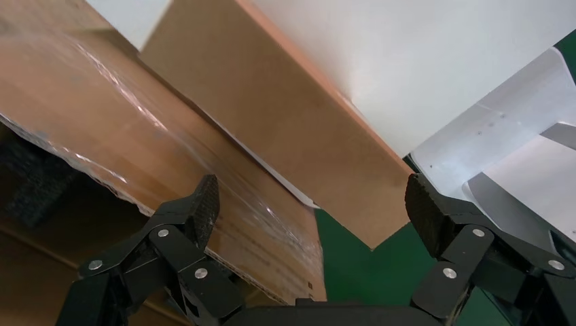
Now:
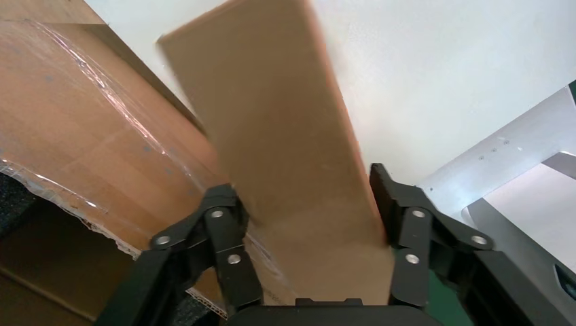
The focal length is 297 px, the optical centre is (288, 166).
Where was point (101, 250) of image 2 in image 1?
[123, 233]
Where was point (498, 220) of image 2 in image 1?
[498, 192]
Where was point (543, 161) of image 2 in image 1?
[541, 133]
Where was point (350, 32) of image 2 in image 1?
[332, 20]
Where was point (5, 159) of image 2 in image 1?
[50, 143]
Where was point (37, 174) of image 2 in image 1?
[74, 154]
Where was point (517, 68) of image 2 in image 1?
[491, 42]
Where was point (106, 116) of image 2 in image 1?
[122, 108]
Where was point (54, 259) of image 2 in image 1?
[83, 241]
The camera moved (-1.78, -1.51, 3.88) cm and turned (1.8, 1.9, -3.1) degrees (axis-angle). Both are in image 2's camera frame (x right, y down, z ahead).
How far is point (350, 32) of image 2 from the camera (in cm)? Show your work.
Match in image 1: (332, 20)
Lens distortion: small
Without the rotation = (332, 20) rotated by (-1.8, -1.9, 3.1) degrees = (329, 34)
Disparity in x = 329 - 350 = -21 px
Pixels from centre = 329 - 288 = 41 px
Depth = (focal length * move right - pixels from centre * move ahead) / disparity = (297 * (-1.78) - 41 * 3.88) / (-21) = (-528.66 - 159.08) / (-21) = -687.74 / (-21) = 32.7 cm
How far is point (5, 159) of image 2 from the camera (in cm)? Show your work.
Match in image 1: (50, 143)
Lens distortion: small
Without the rotation = (50, 143) rotated by (-1.8, -1.9, 3.1) degrees = (35, 138)
Disparity in x = 35 - 5 = 30 px
Pixels from centre = 35 - 288 = -253 px
Depth = (focal length * move right - pixels from centre * move ahead) / disparity = (297 * (-1.78) - (-253) * 3.88) / 30 = (-528.66 - (-981.64)) / 30 = 452.98 / 30 = 15.1 cm
